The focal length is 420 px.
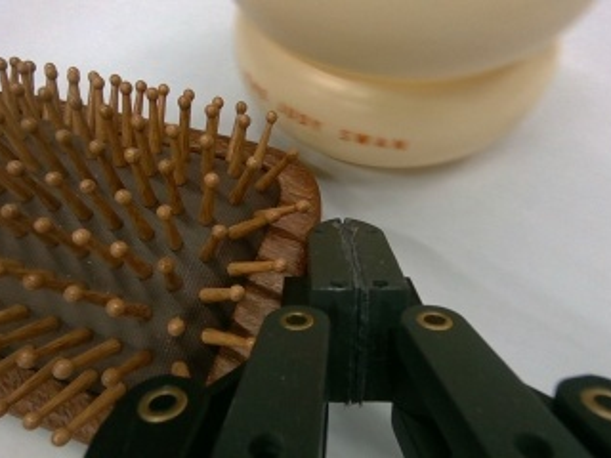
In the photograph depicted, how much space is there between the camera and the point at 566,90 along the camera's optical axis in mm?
147

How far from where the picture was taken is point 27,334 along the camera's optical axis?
3.43 inches

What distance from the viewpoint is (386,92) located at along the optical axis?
10.2 centimetres

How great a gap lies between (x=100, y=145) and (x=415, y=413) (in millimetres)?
88

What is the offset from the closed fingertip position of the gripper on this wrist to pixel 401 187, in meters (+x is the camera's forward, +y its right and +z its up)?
(0.015, 0.021, 0.019)

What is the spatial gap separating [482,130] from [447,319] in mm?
71

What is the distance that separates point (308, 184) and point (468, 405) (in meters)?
0.067

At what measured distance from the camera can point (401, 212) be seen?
12.3 centimetres

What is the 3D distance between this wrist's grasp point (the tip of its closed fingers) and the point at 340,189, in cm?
2.4

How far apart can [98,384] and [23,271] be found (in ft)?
0.091

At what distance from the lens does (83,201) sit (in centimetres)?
10.4

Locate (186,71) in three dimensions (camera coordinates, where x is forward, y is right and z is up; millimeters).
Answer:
(158, -46, 60)

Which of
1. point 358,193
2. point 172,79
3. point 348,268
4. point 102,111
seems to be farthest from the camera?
point 172,79

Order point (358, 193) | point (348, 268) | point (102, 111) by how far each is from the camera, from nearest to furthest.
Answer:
point (348, 268)
point (102, 111)
point (358, 193)

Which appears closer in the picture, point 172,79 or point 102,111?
point 102,111

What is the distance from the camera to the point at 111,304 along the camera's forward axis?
8.4 centimetres

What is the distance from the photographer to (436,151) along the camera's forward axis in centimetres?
11.6

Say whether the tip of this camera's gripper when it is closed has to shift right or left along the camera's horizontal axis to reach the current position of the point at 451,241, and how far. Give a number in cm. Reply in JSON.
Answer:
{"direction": "right", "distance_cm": 3.2}

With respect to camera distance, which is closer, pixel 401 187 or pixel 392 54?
pixel 392 54

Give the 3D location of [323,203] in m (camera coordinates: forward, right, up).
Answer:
(0.126, 0.006, 0.008)

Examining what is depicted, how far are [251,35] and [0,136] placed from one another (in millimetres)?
71

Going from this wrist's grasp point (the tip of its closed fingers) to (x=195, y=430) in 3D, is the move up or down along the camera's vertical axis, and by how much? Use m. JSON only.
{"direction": "down", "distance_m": 0.018}

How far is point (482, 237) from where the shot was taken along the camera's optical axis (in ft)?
0.387

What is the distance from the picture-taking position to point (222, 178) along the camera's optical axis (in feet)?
0.352

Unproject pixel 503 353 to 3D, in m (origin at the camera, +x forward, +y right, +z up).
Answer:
(0.102, 0.049, -0.031)

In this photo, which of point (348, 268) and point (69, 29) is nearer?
point (348, 268)

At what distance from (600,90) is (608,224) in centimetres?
5.8
